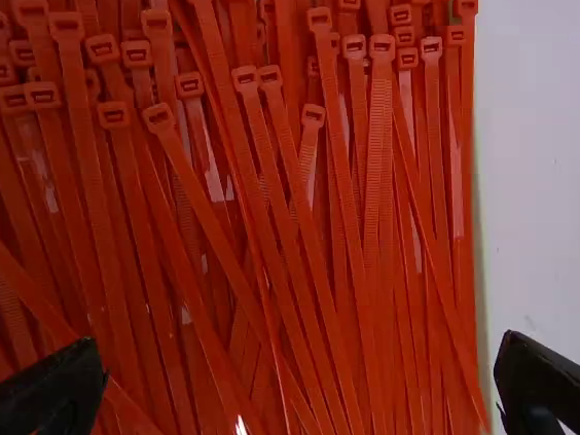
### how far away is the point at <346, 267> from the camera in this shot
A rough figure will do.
About 17 cm.

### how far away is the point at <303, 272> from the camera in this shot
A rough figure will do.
About 16 cm.

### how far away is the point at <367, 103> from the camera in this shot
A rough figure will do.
About 16 cm.

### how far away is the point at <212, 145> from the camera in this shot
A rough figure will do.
About 14 cm.

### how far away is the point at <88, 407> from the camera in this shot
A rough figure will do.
About 9 cm.

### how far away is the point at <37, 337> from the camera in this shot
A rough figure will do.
About 14 cm.

